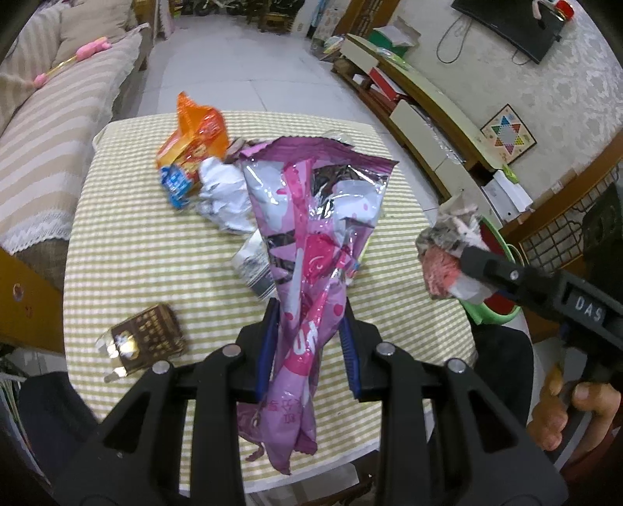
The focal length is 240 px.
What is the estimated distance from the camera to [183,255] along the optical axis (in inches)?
9.14

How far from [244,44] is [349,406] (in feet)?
8.672

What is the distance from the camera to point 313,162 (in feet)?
0.289

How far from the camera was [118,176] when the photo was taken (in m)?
0.241

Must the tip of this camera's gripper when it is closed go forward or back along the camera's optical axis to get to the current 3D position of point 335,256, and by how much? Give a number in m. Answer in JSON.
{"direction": "back", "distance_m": 0.037}

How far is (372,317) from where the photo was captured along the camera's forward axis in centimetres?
27.2

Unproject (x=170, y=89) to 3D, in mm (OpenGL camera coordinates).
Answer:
(-845, 932, -1030)

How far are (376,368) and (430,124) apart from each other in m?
1.480

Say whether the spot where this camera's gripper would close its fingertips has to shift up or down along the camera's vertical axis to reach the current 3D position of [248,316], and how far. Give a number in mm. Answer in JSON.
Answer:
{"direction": "down", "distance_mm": 38}

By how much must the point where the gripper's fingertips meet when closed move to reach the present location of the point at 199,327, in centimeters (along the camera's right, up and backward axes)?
(-10.8, -4.7, -7.5)

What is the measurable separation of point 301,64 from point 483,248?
2182 mm

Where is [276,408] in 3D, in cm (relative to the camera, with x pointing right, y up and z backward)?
(-1.2, -6.0, -7.1)

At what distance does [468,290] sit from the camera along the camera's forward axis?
0.128 meters

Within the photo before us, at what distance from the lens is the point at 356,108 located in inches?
57.83

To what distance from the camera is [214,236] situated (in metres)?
0.255

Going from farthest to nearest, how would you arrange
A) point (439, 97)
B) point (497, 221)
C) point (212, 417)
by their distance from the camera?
1. point (439, 97)
2. point (497, 221)
3. point (212, 417)

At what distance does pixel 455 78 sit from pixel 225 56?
1781 mm

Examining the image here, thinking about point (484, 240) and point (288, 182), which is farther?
point (484, 240)

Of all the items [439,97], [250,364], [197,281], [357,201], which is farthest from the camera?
[439,97]

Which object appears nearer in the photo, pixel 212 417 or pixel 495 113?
pixel 212 417

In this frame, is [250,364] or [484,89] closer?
[250,364]

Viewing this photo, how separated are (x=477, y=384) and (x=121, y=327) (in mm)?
249

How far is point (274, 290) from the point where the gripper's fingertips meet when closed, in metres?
0.089

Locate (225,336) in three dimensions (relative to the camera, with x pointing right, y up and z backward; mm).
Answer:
(-83, -90, -210)

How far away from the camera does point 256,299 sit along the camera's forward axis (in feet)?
0.782

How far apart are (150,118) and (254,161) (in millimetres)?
390

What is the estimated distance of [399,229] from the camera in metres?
0.357
